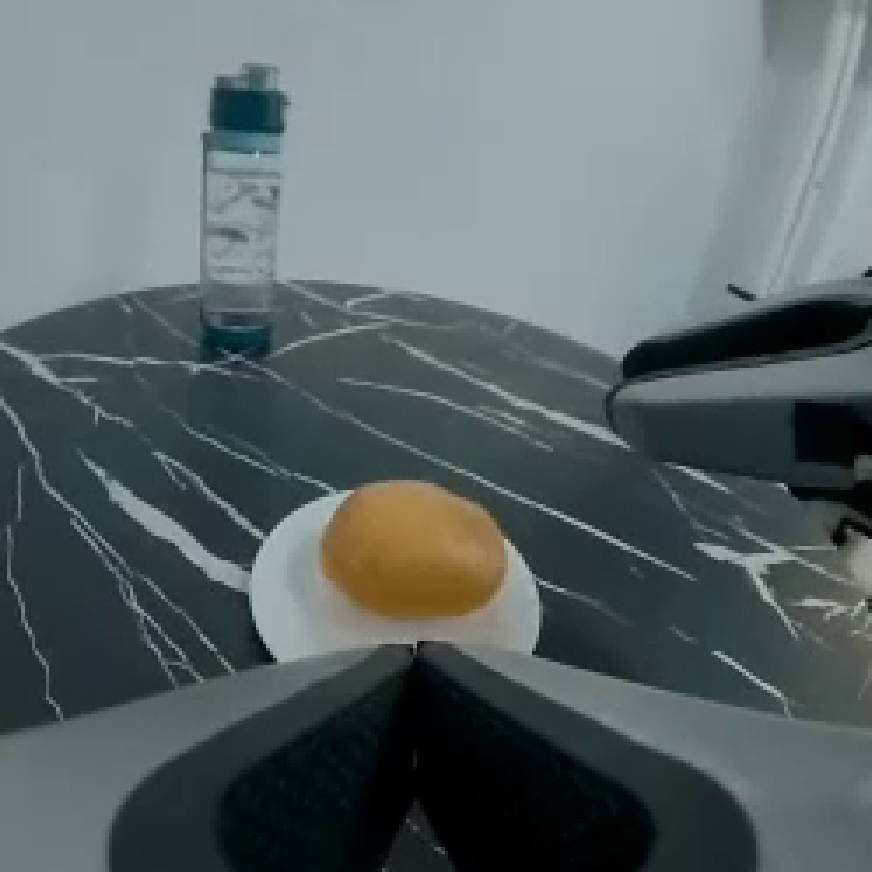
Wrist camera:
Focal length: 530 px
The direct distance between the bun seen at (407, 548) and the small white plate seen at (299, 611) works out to 6.6 centimetres.
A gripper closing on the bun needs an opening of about 9.0 centimetres.
